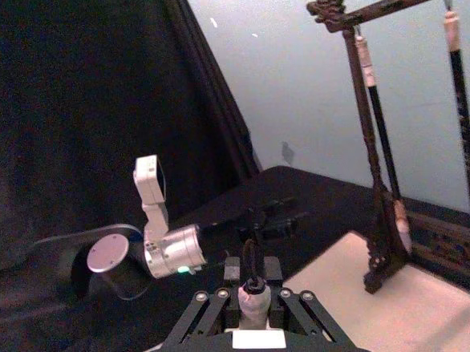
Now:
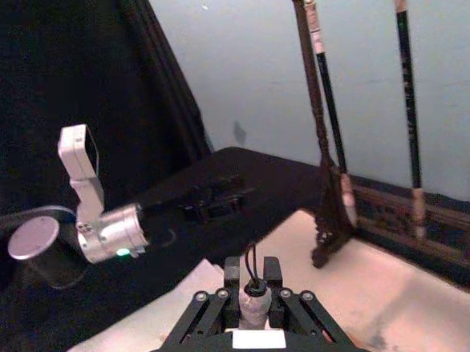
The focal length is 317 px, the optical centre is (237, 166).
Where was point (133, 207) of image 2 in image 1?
[193, 228]
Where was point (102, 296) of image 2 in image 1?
[159, 308]
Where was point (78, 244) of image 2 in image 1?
[144, 261]
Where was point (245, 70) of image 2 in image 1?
[294, 93]
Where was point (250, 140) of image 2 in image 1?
[299, 160]
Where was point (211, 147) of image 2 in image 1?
[259, 167]
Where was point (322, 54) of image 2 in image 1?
[374, 87]
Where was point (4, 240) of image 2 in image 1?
[82, 253]
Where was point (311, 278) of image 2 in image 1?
[363, 303]
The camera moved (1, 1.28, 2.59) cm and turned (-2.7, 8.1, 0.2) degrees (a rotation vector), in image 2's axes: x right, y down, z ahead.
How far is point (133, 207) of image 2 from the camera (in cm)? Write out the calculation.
In image 1: (193, 228)
Lens distortion: small
Without the rotation = (193, 228) rotated by (2.7, -8.1, -0.2) degrees = (147, 214)
Parallax in x = 147 − 133 = 14 px
Pixels from centre = 147 − 237 = -90 px
Depth = (focal length × move right − pixels from centre × move ahead) ÷ parallax = (317 × 1 − (-90) × 2.59) ÷ 14 = (317 − (-233.1)) ÷ 14 = 550.1 ÷ 14 = 39.3 cm
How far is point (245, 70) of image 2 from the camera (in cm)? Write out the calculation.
In image 1: (294, 93)
Lens distortion: small
Without the rotation = (294, 93) rotated by (2.7, -8.1, -0.2) degrees = (249, 78)
Parallax in y = 78 − 70 = 8 px, too small to triangulate
Depth by eye ≈ 70.5 cm
